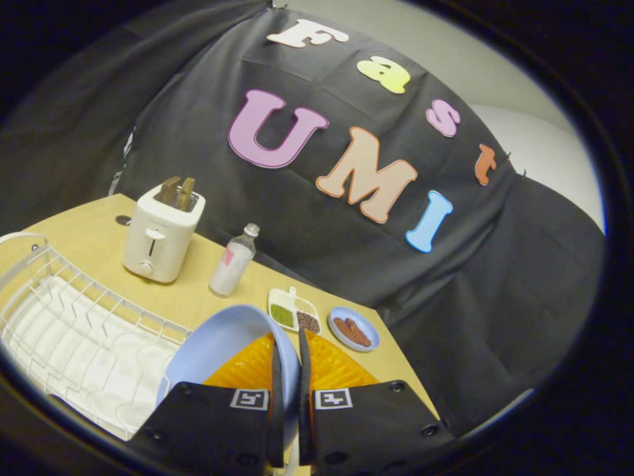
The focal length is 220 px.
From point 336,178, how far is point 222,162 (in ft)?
1.341

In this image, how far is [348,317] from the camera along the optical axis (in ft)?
2.116

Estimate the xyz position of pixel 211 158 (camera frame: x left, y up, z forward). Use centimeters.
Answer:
(35.8, 32.4, 63.9)

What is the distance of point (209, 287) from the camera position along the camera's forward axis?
432 millimetres

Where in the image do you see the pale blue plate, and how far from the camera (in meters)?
(222, 344), 0.186 meters

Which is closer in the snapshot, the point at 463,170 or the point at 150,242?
the point at 150,242

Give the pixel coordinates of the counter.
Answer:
(90, 238)

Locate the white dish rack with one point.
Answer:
[77, 331]

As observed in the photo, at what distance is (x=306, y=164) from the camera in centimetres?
71.6

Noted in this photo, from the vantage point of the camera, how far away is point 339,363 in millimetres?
94

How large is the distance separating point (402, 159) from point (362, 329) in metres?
0.733

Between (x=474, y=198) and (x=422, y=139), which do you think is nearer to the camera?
(x=422, y=139)

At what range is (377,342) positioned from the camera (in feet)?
1.852

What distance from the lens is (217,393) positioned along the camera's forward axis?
2.16 inches

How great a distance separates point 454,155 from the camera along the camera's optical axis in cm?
79.2

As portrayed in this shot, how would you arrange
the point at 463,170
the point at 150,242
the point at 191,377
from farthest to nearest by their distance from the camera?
the point at 463,170 > the point at 150,242 > the point at 191,377

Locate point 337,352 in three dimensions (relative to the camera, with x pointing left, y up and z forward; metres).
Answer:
(-0.013, -0.073, 0.105)

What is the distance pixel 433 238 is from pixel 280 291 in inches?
29.59

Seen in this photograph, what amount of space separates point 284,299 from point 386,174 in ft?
2.073

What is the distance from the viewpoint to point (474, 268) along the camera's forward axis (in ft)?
2.961
